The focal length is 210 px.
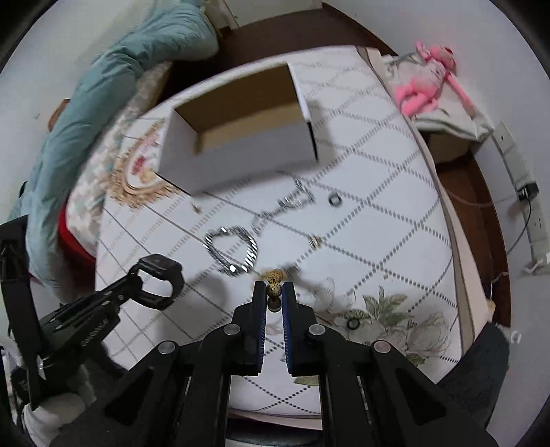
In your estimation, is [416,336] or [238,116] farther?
[238,116]

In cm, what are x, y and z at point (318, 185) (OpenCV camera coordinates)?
(4.9, -5.3, 22.3)

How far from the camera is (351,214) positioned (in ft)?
0.674

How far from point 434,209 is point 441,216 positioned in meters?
0.012

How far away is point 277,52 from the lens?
37.87 inches

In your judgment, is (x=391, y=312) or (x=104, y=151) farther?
(x=104, y=151)

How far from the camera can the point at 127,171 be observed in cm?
35.2

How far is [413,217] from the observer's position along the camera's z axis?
0.183 m

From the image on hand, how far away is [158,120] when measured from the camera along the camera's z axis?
36.4 cm

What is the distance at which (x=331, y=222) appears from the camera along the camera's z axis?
20.9cm

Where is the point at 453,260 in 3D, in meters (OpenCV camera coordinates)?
(0.205, 0.030, 0.176)

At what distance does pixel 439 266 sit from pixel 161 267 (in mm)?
263

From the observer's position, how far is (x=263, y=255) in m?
0.222

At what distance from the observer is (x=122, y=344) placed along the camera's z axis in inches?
10.04

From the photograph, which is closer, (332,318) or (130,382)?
(130,382)

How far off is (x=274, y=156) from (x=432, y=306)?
0.746 ft

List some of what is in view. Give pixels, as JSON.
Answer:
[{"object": "wooden bead bracelet", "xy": [274, 280]}]
